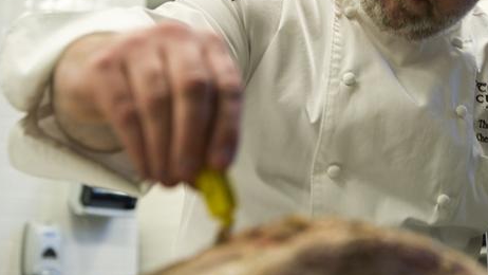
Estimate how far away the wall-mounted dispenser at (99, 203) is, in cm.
354.7
